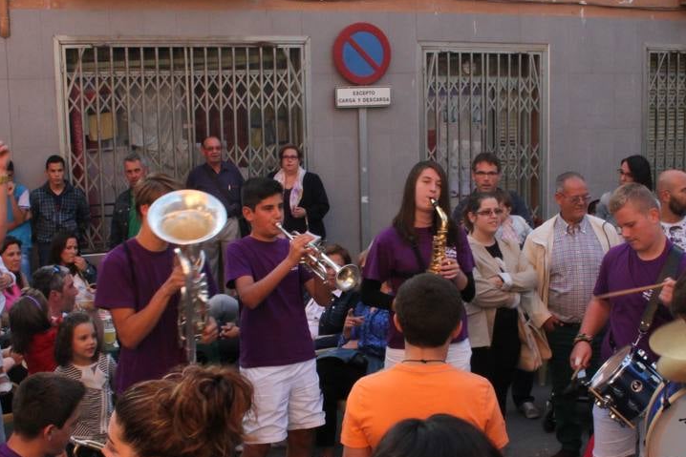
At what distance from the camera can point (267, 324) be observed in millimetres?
5156

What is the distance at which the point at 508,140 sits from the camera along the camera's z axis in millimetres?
11804

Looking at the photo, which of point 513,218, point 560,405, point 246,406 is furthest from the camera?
point 513,218

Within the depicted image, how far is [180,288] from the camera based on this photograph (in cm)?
439

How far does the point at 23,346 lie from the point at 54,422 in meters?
2.84

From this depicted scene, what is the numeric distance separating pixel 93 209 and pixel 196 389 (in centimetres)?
814

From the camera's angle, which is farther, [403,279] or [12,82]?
[12,82]

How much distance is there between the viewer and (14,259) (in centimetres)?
775

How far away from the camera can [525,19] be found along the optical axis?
11726 mm

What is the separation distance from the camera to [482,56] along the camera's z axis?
38.2 feet

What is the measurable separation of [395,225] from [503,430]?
2367mm

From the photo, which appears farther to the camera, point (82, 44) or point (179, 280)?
point (82, 44)

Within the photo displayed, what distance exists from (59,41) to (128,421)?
829cm

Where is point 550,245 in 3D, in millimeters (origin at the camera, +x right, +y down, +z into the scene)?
(1295, 107, 6427)

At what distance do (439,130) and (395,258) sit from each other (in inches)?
237

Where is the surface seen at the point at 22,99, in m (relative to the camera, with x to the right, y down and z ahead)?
(-2.98, -1.20, 10.01)

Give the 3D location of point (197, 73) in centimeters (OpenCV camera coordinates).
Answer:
(-144, -154, 1057)

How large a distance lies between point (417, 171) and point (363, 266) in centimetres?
61

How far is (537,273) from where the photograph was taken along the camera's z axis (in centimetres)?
650

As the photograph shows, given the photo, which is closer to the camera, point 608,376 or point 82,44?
point 608,376

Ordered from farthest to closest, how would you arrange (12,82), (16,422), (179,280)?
(12,82) → (179,280) → (16,422)

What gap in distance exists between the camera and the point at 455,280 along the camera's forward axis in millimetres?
5652

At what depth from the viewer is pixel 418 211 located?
569 centimetres
